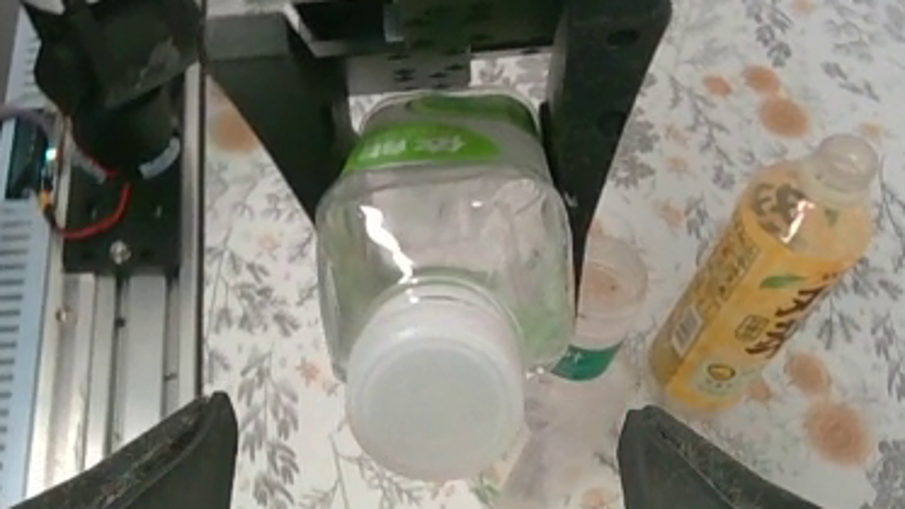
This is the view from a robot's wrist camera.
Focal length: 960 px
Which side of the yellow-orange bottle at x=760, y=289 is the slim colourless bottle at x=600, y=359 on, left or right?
left
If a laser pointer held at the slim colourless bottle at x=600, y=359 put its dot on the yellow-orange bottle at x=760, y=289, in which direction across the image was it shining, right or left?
right
